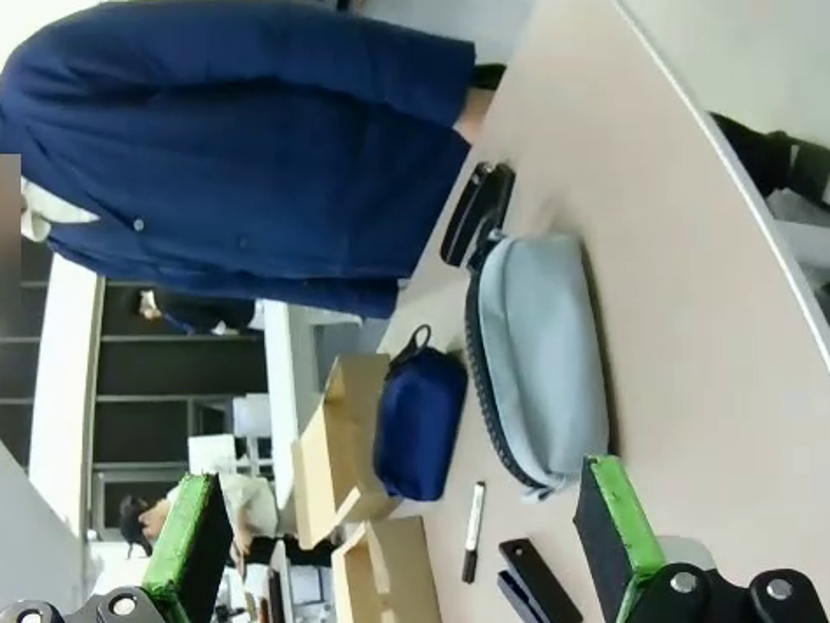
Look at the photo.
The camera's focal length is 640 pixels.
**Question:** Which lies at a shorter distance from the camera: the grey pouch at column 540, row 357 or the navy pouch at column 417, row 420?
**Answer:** The grey pouch.

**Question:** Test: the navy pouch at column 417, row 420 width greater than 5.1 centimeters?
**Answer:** Yes.

